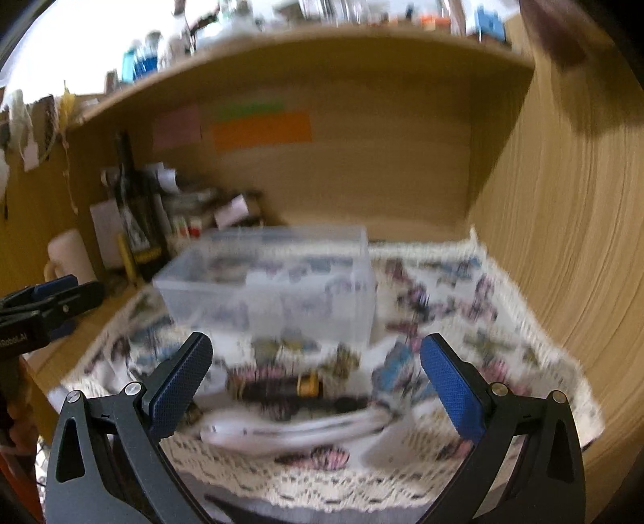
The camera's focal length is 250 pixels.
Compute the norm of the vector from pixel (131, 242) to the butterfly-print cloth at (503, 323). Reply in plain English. A straight line from pixel (131, 242) to the butterfly-print cloth at (503, 323) would be 0.604 metres long.
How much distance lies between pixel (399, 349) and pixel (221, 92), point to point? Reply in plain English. Going straight from pixel (399, 349) to pixel (221, 92) covers 0.536 metres.
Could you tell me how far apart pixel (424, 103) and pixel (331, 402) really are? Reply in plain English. The estimated distance from pixel (331, 402) to pixel (424, 103) is 0.483 metres.
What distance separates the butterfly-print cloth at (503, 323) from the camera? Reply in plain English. The distance from the camera to the butterfly-print cloth at (503, 323) is 0.258 metres.
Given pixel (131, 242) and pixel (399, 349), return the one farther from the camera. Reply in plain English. For pixel (131, 242) versus pixel (399, 349), the deeper object is pixel (131, 242).
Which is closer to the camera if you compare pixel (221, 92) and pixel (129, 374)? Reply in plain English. Comparing how far pixel (221, 92) and pixel (129, 374) are from the camera, the nearer is pixel (129, 374).
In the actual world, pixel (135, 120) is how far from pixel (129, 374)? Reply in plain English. The direct distance between pixel (135, 120) and pixel (129, 374) works out to 0.543 metres.
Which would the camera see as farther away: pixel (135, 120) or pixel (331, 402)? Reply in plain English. Of pixel (135, 120) and pixel (331, 402), the more remote from the camera is pixel (135, 120).
